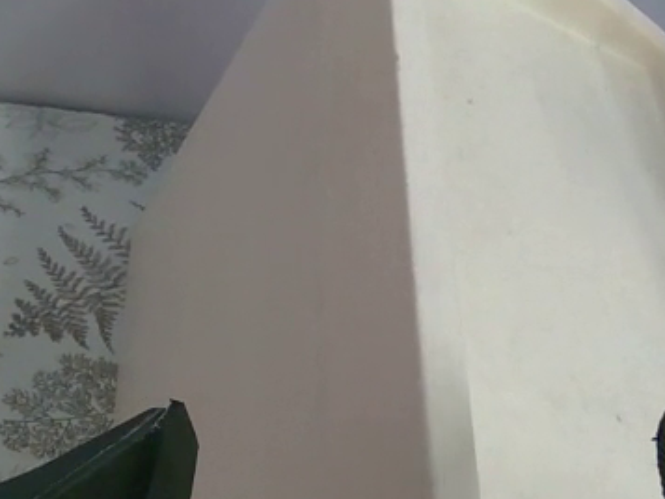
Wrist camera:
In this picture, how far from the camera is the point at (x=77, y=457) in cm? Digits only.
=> 11.7
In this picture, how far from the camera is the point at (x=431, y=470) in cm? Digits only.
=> 16.4
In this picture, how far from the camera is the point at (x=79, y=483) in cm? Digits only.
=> 10.5
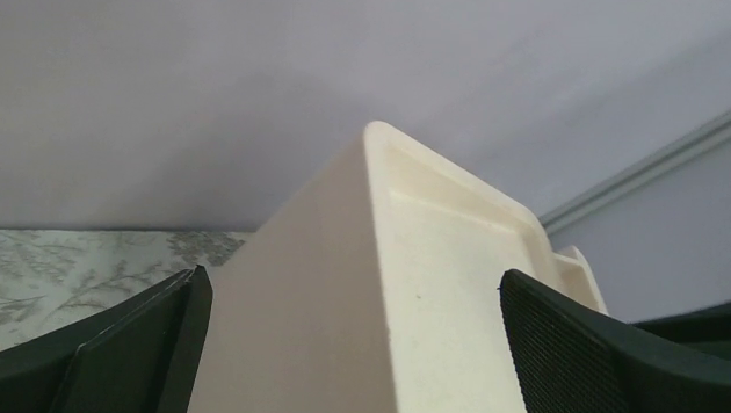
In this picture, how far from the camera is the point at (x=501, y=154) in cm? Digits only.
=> 57.1
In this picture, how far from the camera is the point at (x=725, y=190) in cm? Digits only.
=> 68.9
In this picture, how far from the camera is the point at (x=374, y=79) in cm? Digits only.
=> 36.6
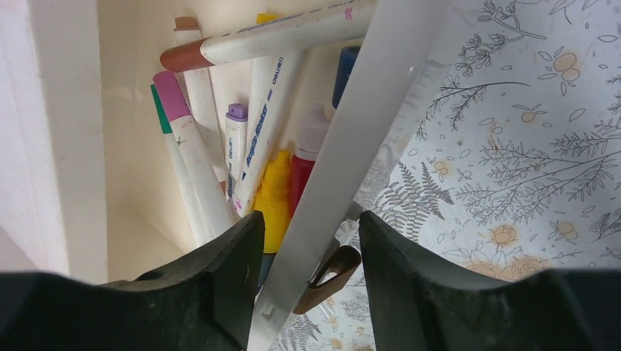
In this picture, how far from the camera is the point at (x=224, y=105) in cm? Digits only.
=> 17.5
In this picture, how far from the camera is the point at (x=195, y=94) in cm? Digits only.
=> 17.3
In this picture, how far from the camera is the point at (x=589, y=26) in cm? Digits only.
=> 21.0
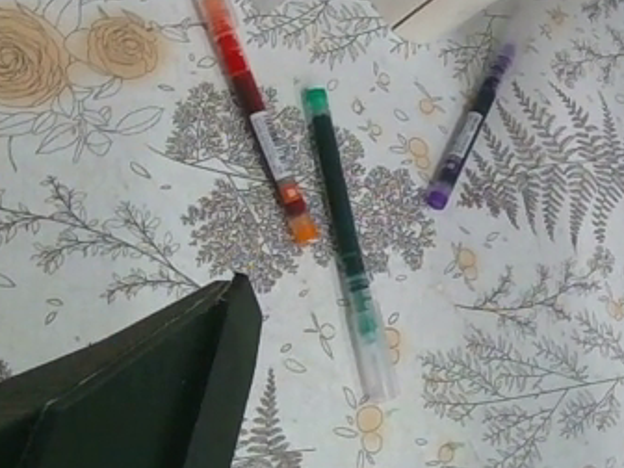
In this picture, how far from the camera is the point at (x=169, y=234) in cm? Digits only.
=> 33.0
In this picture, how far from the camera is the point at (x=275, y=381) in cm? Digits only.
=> 33.6
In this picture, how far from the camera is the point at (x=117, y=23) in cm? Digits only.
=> 33.9
